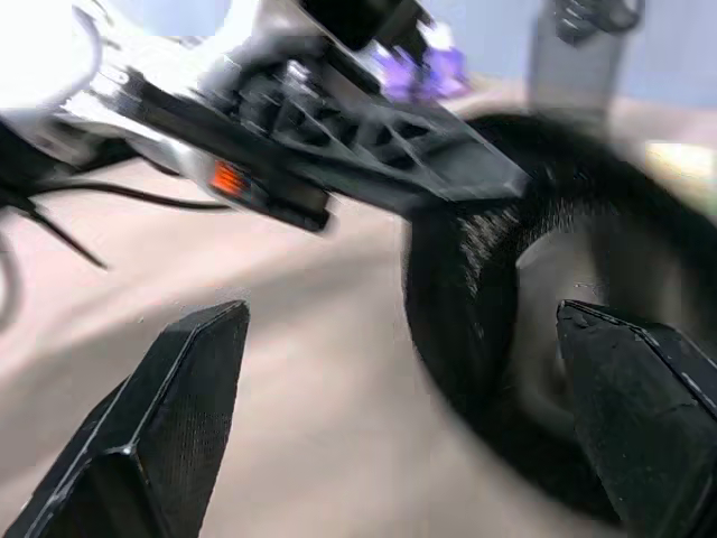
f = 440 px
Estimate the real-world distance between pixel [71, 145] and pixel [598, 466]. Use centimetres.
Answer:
23.4 cm
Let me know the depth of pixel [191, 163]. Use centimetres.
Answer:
15.1 cm
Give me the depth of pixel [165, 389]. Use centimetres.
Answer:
6.3 cm
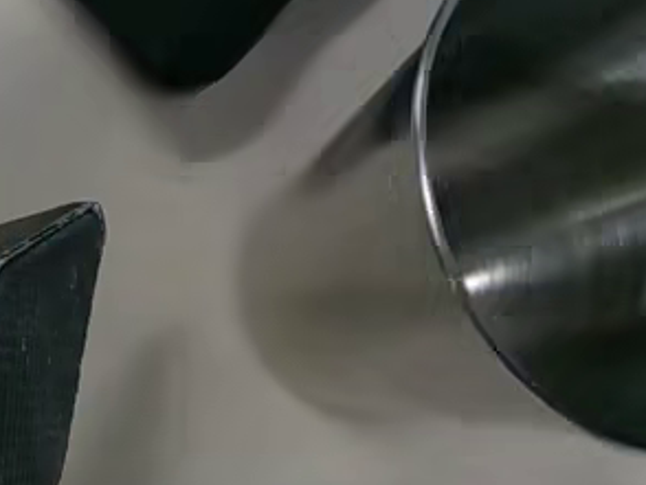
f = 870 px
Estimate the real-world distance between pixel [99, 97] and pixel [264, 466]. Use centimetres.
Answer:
7.2 cm
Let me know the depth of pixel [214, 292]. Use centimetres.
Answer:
15.8 cm
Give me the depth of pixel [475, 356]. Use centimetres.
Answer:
10.6 cm
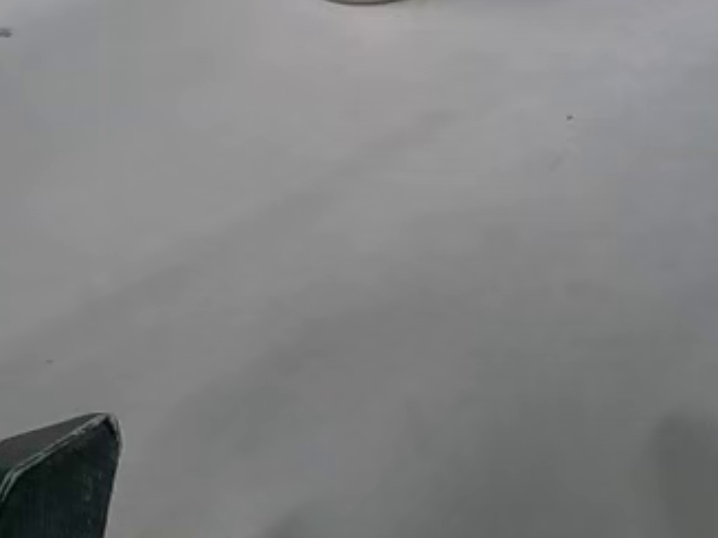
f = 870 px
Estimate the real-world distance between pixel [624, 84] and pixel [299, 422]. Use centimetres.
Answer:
11.3 cm
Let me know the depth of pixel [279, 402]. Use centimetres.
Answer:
14.0 cm
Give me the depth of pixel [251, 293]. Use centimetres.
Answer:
16.0 cm
